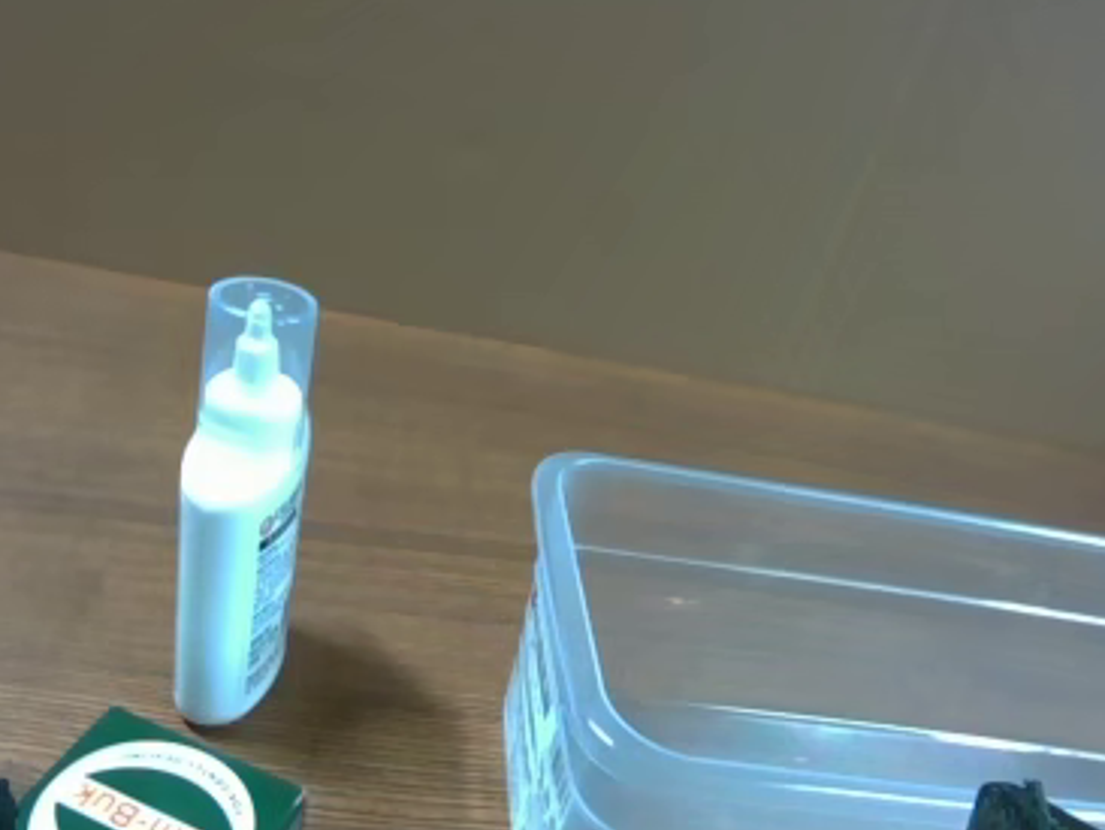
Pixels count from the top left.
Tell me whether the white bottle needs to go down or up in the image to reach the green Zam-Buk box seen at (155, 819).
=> down
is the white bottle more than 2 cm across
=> yes
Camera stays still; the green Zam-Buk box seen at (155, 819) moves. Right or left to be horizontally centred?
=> right
